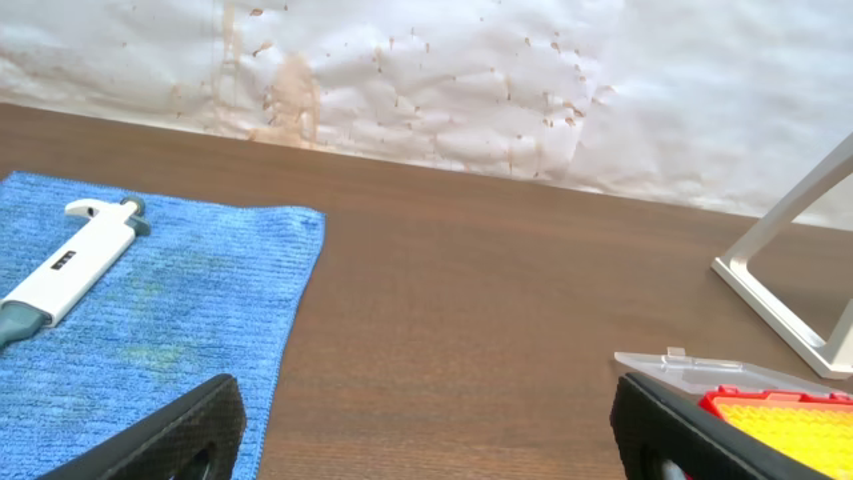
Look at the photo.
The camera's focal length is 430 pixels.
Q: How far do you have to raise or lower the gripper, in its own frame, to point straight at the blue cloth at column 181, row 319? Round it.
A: 11 cm down.
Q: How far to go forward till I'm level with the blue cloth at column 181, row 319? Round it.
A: 17 cm.
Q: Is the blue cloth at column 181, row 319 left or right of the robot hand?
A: Left.
